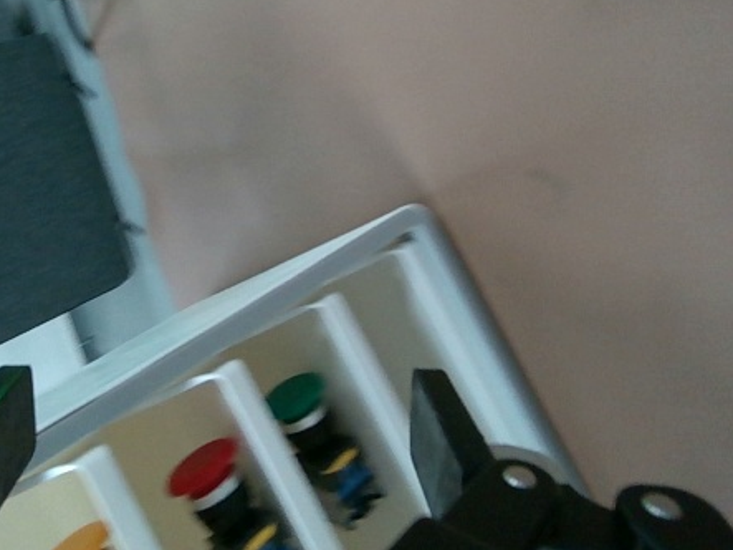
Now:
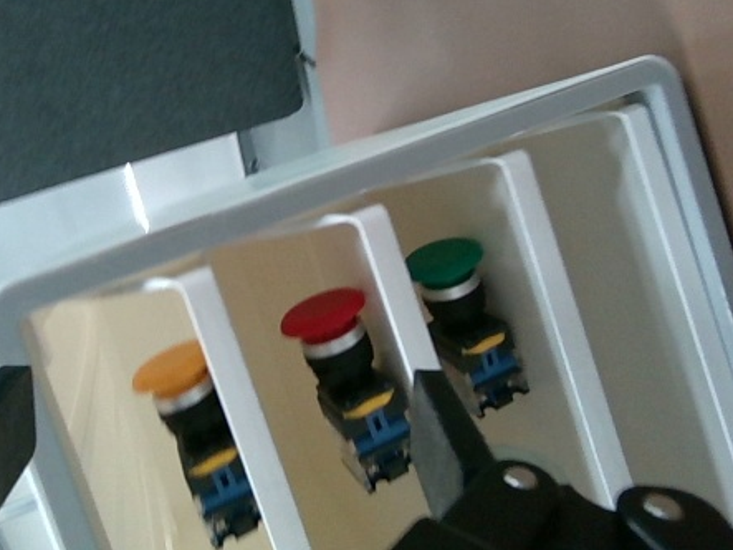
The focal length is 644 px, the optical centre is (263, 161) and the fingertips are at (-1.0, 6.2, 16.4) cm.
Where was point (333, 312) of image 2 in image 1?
[211, 463]
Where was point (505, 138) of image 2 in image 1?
[321, 284]
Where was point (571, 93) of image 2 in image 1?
[361, 242]
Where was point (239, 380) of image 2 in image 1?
[146, 545]
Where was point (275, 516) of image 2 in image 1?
out of view
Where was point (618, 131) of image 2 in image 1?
[400, 264]
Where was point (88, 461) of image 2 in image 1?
out of view
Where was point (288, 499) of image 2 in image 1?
out of view
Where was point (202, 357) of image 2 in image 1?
[106, 532]
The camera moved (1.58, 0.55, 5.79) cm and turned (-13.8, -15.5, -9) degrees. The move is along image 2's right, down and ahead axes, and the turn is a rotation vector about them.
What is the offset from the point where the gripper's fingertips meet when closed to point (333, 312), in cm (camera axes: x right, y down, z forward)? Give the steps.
Match in image 1: (211, 463)
Lens distortion: small
Without the rotation = (211, 463) rotated by (13.8, 15.5, 9) degrees = (352, 294)
Parallax in x = 352 - 333 = 19 px
Pixels from centre = 352 - 263 = 89 px
Depth = (focal length · move right - pixels from centre · move ahead) / parallax = (644 · 1.58 - 89 · 5.79) / 19 = (1017.52 - 515.31) / 19 = 502.21 / 19 = 26.4 cm
Right of the camera = (x - centre x) · depth / focal length = (333 - 263) · 26.4 / 644 = 2.9 cm
Down from the camera = (y - centre y) · depth / focal length = (312 - 161) · 26.4 / 644 = 6.2 cm
Offset = (right, down, depth) - fingertips = (2.9, 6.2, 26.4) - (-1.0, 6.2, 16.4) = (3.9, 0.0, 10.0) cm
Between the fingers? no
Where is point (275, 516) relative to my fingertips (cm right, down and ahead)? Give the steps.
Match in image 1: out of view, so can't triangulate
Depth ≈ 21.8 cm
Right of the camera = (x - centre x) · depth / focal length = (275 - 263) · 21.8 / 644 = 0.4 cm
Down from the camera = (y - centre y) · depth / focal length = (516 - 161) · 21.8 / 644 = 12.0 cm
Offset = (right, down, depth) - fingertips = (0.4, 12.0, 21.8) - (-1.0, 6.2, 16.4) = (1.4, 5.8, 5.4) cm
Between the fingers? no
